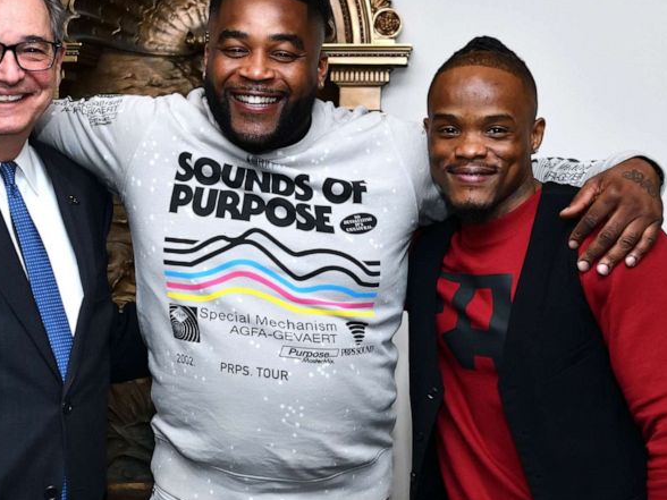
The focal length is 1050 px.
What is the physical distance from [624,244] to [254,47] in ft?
2.22

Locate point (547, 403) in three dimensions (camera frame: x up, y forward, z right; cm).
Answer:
(-24, 166, 33)

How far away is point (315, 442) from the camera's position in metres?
1.75

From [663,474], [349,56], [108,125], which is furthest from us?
[349,56]

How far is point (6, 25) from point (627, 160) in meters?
1.05

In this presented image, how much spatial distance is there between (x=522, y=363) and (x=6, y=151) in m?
0.89

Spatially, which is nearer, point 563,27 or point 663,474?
point 663,474

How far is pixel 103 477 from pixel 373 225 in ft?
2.09

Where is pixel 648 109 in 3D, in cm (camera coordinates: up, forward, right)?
(36, 272, 79)

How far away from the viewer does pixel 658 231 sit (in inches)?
64.7

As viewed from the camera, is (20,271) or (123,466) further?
(123,466)

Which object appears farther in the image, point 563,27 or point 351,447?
point 563,27

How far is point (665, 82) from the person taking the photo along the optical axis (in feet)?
8.92

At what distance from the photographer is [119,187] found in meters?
1.90

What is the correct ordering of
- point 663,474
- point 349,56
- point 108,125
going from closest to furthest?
point 663,474 < point 108,125 < point 349,56

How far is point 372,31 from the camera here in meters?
2.66

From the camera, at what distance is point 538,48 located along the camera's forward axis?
8.98ft

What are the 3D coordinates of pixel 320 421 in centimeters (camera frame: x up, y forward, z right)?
(-29, 175, -2)

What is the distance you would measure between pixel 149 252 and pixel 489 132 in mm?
608

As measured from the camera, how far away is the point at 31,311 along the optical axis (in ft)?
5.20

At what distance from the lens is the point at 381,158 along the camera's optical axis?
1.87 m

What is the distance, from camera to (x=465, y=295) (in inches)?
69.7

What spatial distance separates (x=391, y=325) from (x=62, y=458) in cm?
61
